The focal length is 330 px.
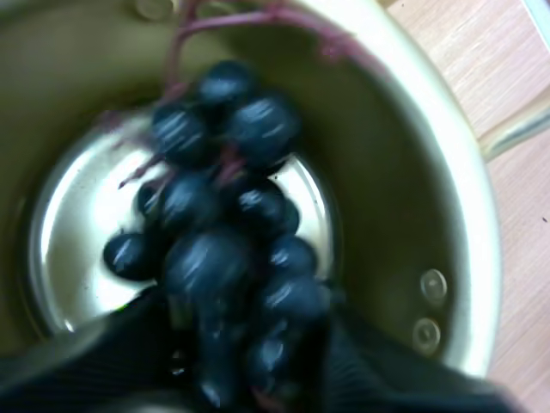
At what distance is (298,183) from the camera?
0.154m

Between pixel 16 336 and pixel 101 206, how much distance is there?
0.198 ft

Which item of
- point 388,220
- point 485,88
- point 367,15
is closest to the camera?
point 367,15

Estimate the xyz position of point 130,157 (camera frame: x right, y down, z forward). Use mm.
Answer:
(-63, -22, 143)

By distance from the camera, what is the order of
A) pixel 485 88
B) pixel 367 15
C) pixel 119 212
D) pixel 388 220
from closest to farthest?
pixel 367 15, pixel 388 220, pixel 119 212, pixel 485 88

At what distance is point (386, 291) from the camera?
12.4 cm

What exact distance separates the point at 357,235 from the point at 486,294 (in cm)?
5.9

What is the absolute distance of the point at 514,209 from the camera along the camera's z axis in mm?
175

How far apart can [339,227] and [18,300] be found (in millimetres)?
138

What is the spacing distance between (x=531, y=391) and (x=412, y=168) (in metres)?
0.175

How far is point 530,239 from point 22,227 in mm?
245

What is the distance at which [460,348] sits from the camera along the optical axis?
0.295ft

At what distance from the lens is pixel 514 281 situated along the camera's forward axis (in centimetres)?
17.8

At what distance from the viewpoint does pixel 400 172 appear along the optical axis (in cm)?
10.3

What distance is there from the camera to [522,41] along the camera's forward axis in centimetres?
17.1

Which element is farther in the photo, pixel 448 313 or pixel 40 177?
pixel 40 177

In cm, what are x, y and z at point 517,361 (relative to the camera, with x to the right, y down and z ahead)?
(13.2, 8.4, 18.1)

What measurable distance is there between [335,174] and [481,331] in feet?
0.250

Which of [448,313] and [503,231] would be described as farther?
[503,231]

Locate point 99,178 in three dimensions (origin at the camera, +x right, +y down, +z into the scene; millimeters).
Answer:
(-76, -13, 142)

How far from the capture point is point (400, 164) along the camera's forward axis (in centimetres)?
10.1

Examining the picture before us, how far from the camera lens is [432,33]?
0.161 metres

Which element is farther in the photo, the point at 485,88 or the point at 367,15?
the point at 485,88
